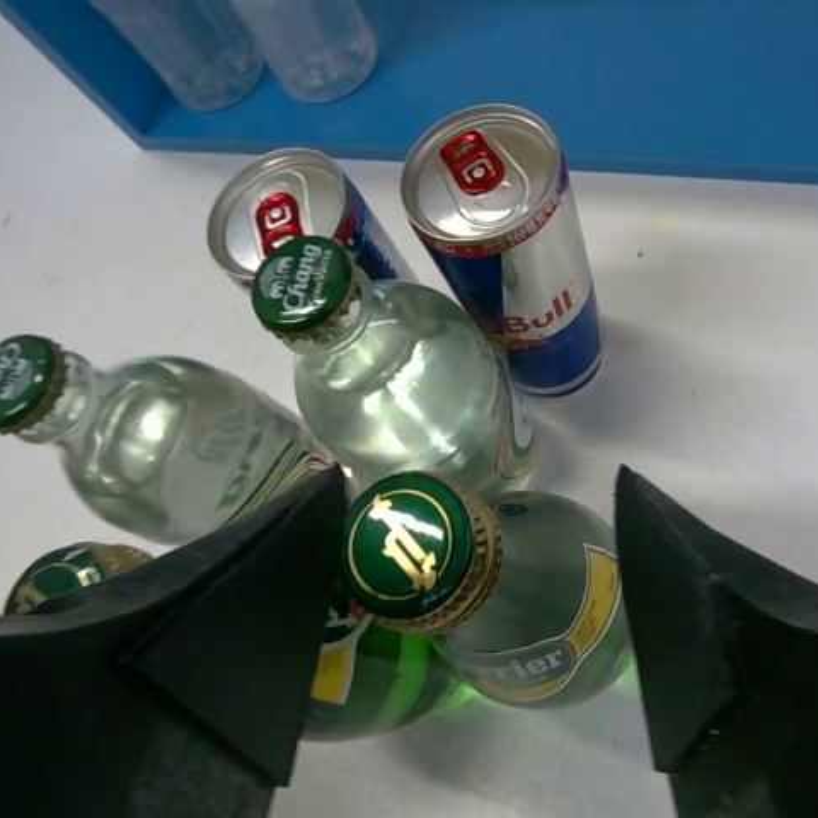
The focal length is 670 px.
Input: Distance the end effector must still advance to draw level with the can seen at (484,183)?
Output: 101 millimeters
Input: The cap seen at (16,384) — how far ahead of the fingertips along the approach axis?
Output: 34 millimeters
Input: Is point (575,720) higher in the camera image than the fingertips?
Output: no
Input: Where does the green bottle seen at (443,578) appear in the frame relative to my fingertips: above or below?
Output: below
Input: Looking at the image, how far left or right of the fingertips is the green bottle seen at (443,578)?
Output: 5 millimeters left
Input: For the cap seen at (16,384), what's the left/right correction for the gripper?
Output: 122 millimeters left
